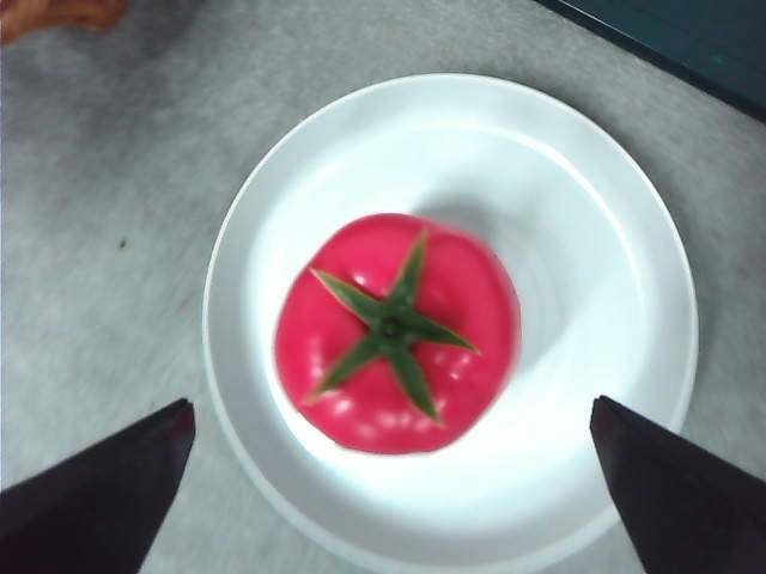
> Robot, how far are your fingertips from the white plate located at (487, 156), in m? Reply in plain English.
0.127 meters, roughly.
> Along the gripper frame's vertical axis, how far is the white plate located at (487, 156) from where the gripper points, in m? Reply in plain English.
The gripper should go 0.043 meters up.
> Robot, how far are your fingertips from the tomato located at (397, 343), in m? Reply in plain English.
0.029 meters, roughly.
